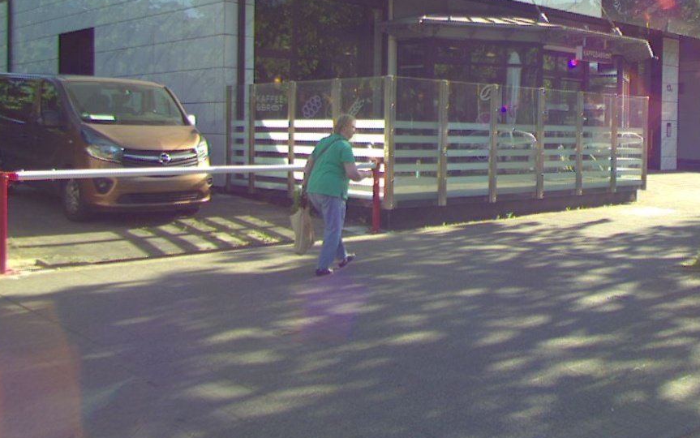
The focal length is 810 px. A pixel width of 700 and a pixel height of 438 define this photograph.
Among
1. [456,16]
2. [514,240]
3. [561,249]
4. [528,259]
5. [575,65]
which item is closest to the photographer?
[528,259]

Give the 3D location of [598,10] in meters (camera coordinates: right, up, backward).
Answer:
(6.53, 5.23, -20.32)

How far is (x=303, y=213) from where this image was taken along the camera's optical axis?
8.30 m

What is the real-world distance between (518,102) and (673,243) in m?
8.02

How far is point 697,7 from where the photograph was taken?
23698 mm

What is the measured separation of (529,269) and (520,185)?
17.0ft

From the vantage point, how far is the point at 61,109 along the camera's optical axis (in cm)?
1142

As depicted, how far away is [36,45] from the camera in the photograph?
2132cm

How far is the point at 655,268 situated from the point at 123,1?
13.1 metres

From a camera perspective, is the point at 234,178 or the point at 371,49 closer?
the point at 234,178

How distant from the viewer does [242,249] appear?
9.50 meters

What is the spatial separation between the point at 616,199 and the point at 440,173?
350 cm

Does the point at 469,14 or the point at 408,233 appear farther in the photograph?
the point at 469,14

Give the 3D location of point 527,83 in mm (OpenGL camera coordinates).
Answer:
(4142, 3031, -18261)

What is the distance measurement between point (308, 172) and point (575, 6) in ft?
44.7

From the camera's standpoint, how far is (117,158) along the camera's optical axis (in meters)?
10.9

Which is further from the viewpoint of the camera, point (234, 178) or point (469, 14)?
point (469, 14)

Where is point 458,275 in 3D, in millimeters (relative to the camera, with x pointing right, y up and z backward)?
(1090, -532, -7997)

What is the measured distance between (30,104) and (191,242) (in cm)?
415

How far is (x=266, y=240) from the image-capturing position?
33.7 ft

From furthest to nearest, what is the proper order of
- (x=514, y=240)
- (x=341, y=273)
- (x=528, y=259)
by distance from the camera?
(x=514, y=240)
(x=528, y=259)
(x=341, y=273)

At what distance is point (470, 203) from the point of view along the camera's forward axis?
12.6 metres

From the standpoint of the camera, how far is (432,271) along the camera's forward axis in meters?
8.23
